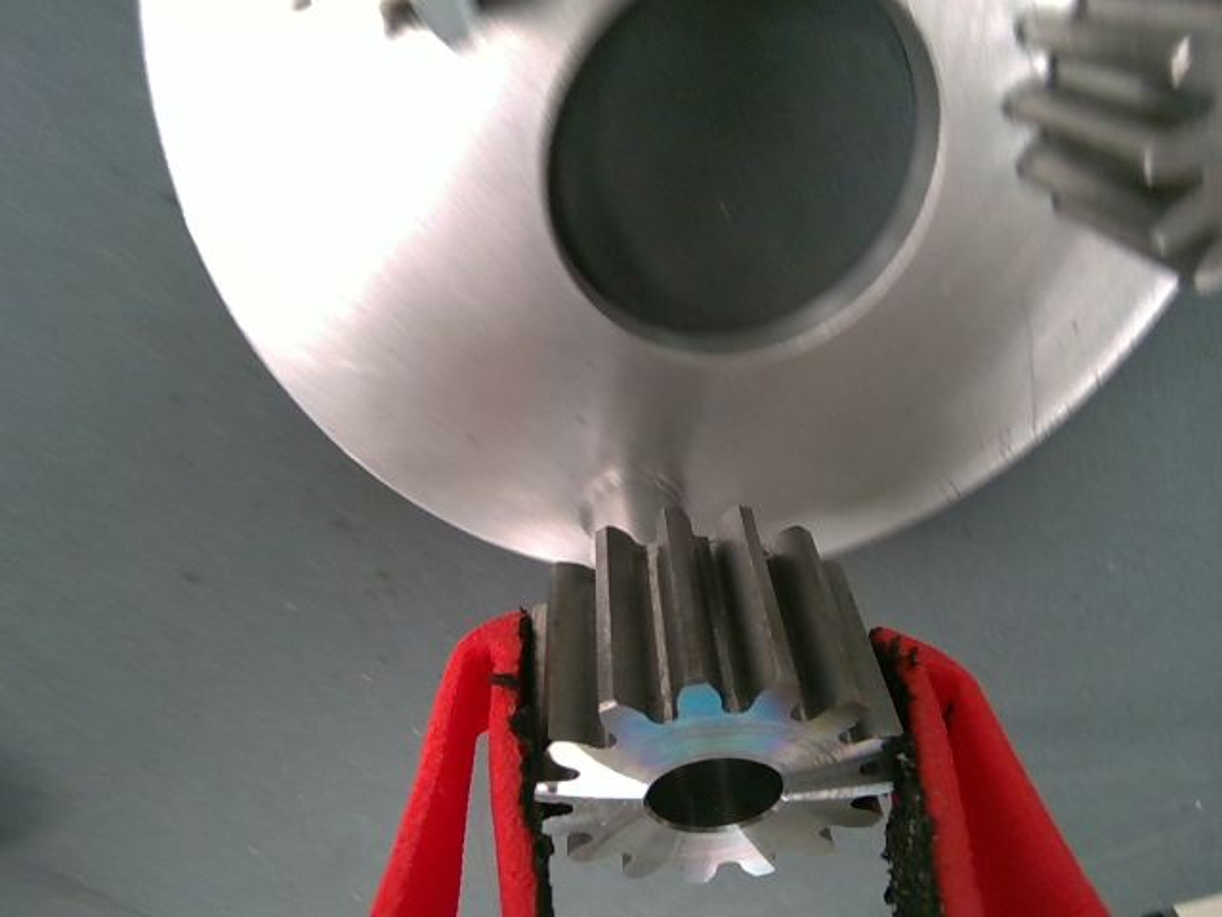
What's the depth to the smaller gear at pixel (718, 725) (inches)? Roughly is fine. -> Approx. 3 inches
